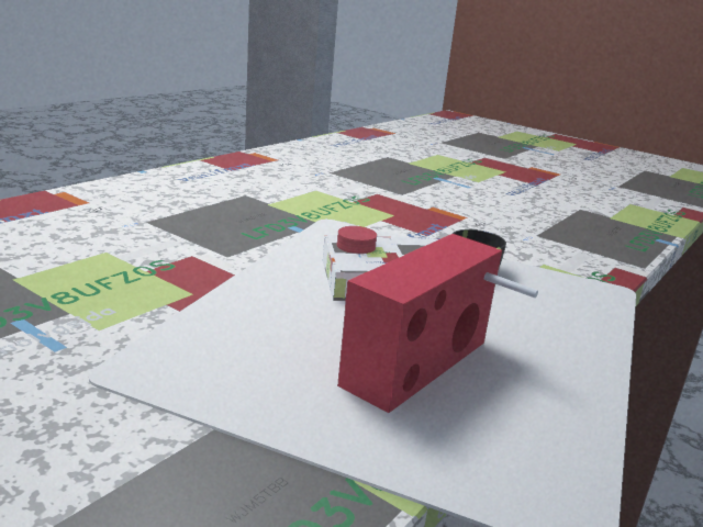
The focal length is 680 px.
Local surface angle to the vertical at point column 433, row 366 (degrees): 0
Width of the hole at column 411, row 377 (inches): 0.8
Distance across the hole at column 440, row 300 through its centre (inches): 0.6
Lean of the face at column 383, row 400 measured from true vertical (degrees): 0
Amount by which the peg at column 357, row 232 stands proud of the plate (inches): 0.5
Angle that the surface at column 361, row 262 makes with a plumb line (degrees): 90
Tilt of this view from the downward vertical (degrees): 67
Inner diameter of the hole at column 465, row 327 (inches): 1.5
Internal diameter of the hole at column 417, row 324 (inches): 0.9
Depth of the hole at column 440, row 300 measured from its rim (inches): 0.2
